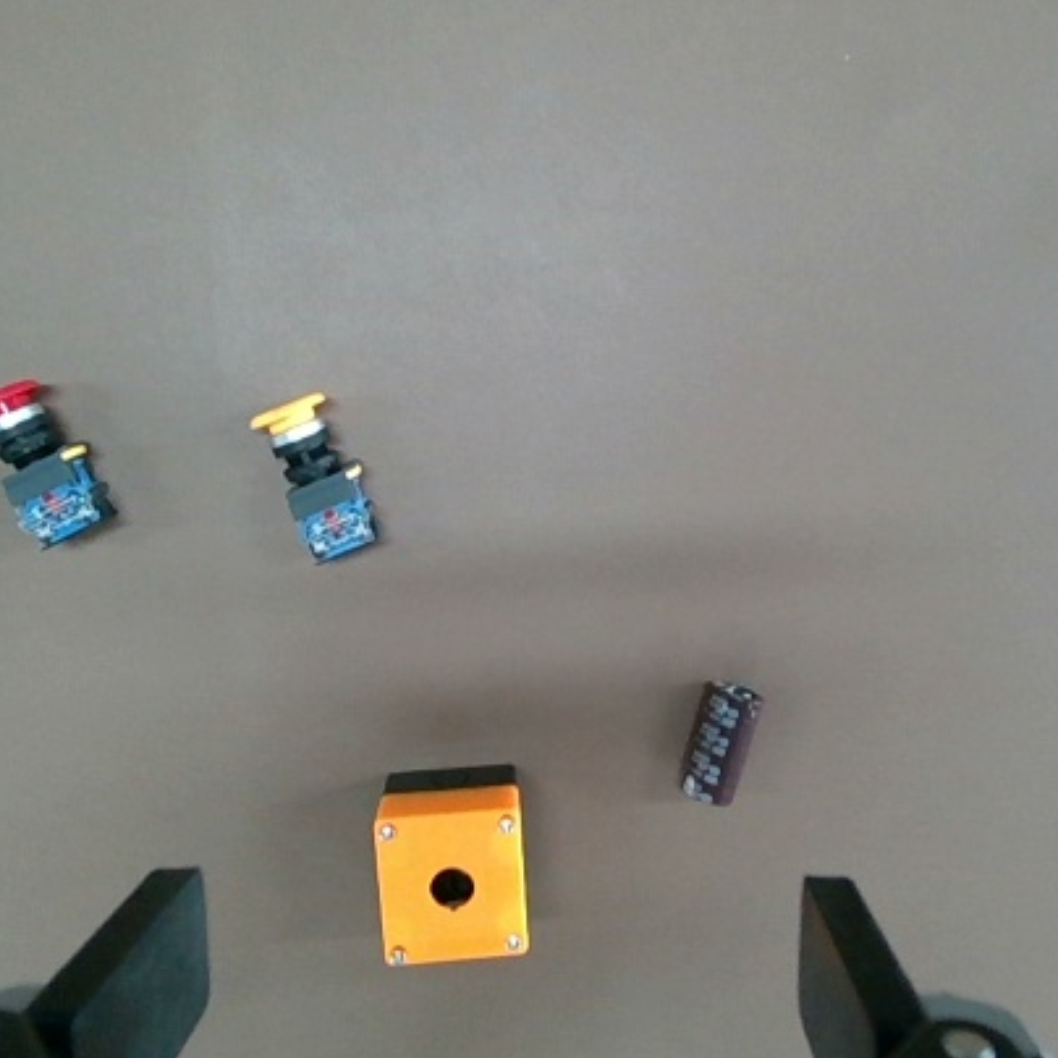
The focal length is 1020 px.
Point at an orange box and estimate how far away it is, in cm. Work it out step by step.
Position in the image: (449, 823)
Endpoints: (444, 772), (457, 960)
Size in pixels = sqrt((457 - 444)^2 + (960 - 772)^2) = 188 px
True size: about 9.4 cm
Distance from the camera = focal length * true size / size in pixels = 1020 * 9.4 / 188 = 51.0 cm
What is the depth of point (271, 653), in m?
0.538
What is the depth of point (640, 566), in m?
0.549
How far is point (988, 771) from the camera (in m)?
0.586
